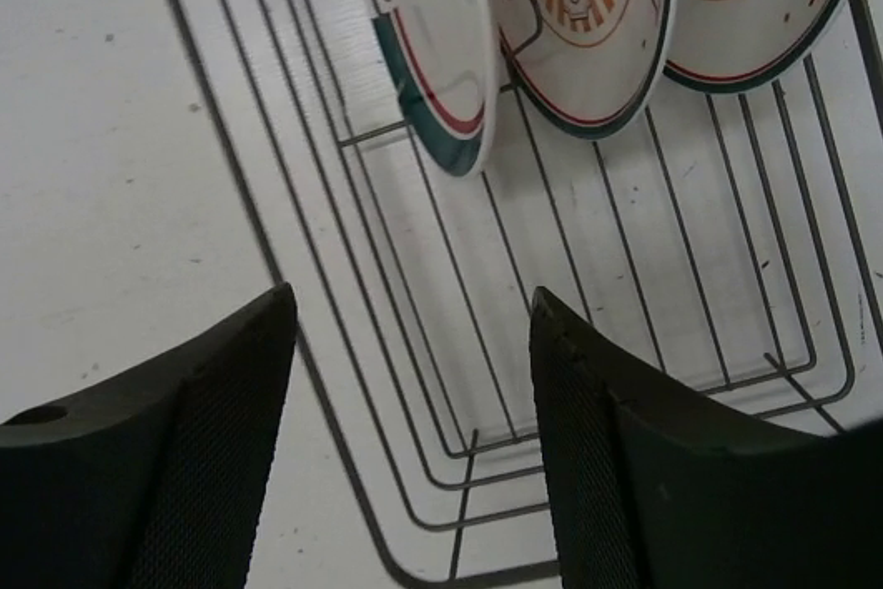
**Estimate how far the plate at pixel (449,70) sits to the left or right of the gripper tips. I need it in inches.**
0.4 inches right

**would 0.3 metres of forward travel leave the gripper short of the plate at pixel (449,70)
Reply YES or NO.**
NO

